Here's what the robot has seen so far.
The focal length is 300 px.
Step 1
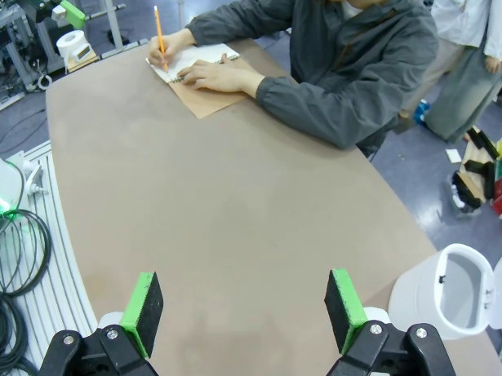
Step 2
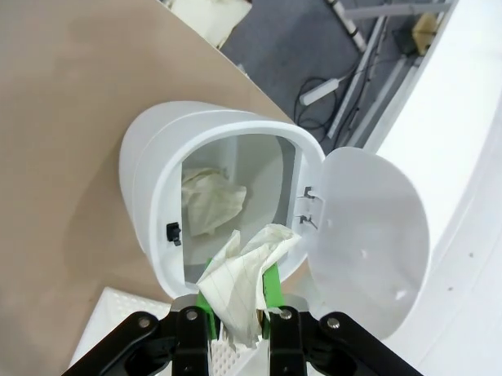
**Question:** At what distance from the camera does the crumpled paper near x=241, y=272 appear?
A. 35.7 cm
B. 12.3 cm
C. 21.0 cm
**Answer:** B

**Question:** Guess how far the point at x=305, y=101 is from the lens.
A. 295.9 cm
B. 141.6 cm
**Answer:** B

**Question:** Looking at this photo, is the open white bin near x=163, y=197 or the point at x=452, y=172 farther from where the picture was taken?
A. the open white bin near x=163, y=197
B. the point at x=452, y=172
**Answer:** B

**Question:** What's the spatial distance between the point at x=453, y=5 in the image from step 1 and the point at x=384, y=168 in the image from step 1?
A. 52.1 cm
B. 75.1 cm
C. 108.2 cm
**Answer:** C

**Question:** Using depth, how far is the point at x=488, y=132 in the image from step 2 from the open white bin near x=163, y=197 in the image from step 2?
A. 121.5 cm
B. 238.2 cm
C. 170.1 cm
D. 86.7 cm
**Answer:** A

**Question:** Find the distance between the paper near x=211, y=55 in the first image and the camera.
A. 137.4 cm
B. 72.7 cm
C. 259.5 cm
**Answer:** B

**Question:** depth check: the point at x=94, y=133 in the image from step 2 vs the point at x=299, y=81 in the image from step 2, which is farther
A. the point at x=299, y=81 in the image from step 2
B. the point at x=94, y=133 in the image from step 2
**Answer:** A

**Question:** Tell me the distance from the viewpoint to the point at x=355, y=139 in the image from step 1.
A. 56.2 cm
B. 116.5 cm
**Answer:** A

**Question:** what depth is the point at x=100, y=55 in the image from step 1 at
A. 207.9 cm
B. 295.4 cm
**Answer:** A

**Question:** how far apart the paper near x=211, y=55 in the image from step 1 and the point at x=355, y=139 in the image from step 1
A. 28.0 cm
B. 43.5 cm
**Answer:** B

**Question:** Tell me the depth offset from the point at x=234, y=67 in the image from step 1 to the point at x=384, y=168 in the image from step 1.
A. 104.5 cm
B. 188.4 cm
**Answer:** A

